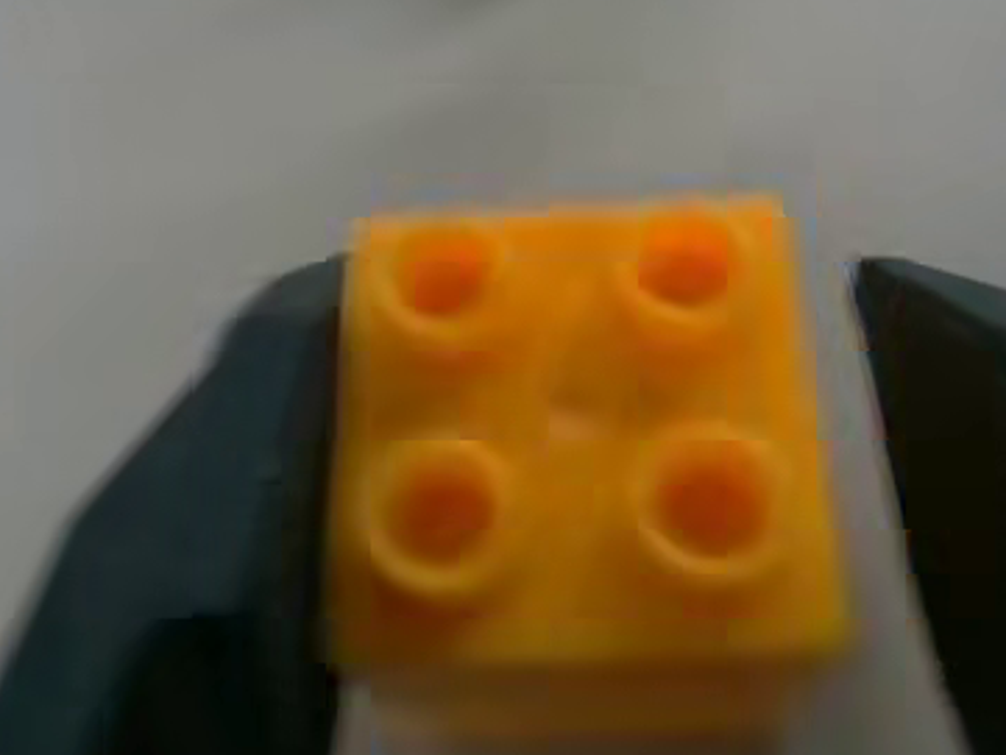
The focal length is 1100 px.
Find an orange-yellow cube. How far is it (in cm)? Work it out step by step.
Location: (572, 449)
Edges: (331, 485), (821, 462)
Span in the image = sqrt((821 - 331)^2 + (485 - 462)^2) = 491 px
Physical span: about 3.5 cm
Depth = focal length * physical span / span in the image = 1100 * 3.5 / 491 = 7.8 cm
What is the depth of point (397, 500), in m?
0.077
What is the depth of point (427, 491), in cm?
7.7
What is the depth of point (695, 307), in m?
0.084
